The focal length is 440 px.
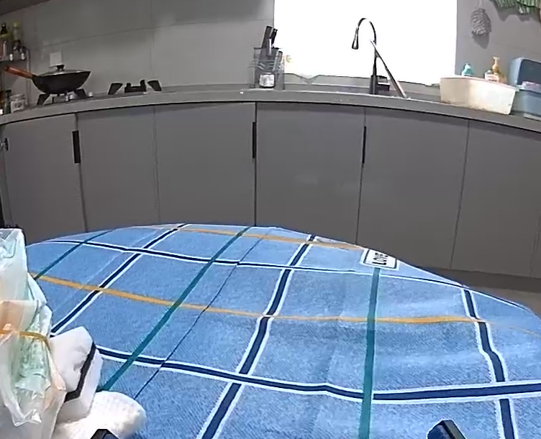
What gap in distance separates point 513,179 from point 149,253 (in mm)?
1755

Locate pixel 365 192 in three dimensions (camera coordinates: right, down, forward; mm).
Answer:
(393, -122, 1841)

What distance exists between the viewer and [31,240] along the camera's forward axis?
209.8cm

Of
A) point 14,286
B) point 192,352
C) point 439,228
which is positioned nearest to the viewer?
point 14,286

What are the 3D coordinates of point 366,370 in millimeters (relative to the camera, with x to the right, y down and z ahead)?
(61, 94, 264)

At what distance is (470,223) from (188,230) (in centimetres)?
161.0

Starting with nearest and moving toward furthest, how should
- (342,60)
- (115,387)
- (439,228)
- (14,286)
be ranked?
(14,286) → (115,387) → (439,228) → (342,60)

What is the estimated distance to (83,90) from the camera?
2.384 m

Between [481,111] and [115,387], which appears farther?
[481,111]

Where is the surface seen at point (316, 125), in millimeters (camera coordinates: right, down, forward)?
(184, -390, 1794)

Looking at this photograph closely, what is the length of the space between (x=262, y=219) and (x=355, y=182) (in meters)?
0.427

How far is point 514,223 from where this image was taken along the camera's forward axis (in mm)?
1781

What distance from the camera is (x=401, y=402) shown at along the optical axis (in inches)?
9.02

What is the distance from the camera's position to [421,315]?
32.3cm

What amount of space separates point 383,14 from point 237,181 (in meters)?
1.245

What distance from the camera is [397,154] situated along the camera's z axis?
1.780 meters

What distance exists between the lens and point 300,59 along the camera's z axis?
90.28 inches

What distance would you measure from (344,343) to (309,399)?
0.220 feet

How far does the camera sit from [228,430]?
21.2cm

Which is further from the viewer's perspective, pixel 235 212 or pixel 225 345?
pixel 235 212

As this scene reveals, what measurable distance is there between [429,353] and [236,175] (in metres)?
1.662

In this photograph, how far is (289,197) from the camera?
1889 millimetres

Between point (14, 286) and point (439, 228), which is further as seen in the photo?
point (439, 228)
